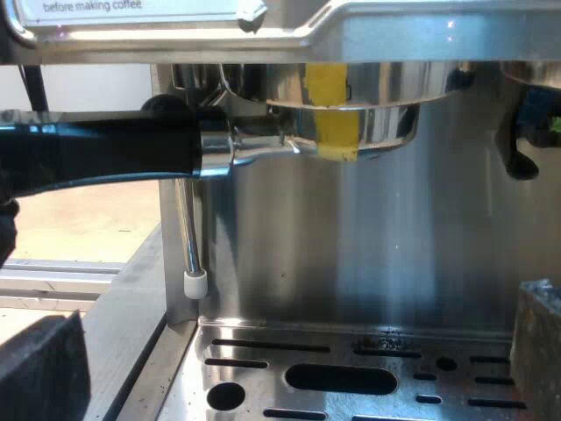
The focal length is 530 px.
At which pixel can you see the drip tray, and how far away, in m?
[351, 347], 0.298 m

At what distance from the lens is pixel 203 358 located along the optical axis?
29.3 cm

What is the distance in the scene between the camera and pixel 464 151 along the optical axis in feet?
0.868

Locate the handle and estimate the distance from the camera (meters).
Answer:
(96, 153), 0.178 meters

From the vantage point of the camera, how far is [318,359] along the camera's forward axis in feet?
0.952

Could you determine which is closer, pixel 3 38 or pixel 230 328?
pixel 3 38

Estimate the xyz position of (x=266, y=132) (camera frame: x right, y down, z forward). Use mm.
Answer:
(-9, -36, 219)

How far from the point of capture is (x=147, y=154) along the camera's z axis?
18.8 cm

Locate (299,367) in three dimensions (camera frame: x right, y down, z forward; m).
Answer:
(0.006, 0.079, 0.287)

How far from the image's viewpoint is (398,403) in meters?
0.260

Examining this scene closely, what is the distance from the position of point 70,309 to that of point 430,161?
1.024ft

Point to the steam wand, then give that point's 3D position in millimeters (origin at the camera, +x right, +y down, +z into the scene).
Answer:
[187,237], at (-55, 9, 291)

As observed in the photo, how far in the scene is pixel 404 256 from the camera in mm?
292

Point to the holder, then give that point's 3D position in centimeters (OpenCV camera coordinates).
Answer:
(387,122), at (3.8, -3.8, 20.7)

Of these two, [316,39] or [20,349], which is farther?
[316,39]

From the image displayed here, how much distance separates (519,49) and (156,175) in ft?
0.408

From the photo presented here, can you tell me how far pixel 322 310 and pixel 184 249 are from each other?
0.285 ft

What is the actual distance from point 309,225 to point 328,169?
34 millimetres

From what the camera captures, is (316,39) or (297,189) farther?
(297,189)

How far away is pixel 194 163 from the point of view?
0.669ft

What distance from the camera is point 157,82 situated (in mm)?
274
